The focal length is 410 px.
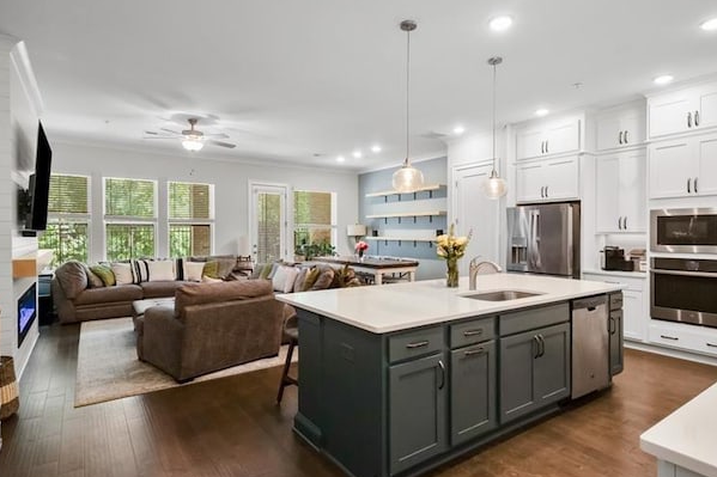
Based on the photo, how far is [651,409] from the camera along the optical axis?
10.1 ft

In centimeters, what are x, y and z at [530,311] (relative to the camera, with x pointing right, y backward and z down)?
(116, -277, 49)

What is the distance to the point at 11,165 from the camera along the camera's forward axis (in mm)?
3353

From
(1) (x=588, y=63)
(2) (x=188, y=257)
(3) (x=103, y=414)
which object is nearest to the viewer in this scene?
(3) (x=103, y=414)

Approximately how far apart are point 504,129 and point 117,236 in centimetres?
659

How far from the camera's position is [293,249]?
9.09 metres

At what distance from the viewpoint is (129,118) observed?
17.6 feet

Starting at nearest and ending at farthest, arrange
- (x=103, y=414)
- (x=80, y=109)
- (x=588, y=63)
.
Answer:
(x=103, y=414)
(x=588, y=63)
(x=80, y=109)

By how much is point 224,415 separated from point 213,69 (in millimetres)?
3007

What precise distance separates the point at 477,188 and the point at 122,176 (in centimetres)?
597

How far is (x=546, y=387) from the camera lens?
287 centimetres

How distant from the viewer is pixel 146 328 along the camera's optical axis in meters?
4.02

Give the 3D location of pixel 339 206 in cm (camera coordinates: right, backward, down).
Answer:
(-46, -980, -77)

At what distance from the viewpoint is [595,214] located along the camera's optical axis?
16.6 ft

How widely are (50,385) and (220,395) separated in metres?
1.56

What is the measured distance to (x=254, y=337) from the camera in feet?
13.3

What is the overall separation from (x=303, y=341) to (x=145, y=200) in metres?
6.03

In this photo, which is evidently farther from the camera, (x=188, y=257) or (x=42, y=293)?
(x=188, y=257)

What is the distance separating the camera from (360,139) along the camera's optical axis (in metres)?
6.71

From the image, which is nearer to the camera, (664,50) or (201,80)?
(664,50)

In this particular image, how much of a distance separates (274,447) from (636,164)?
4.83 metres

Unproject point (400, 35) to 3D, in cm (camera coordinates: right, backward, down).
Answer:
(32, -315, -156)

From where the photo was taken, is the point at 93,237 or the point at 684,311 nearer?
the point at 684,311
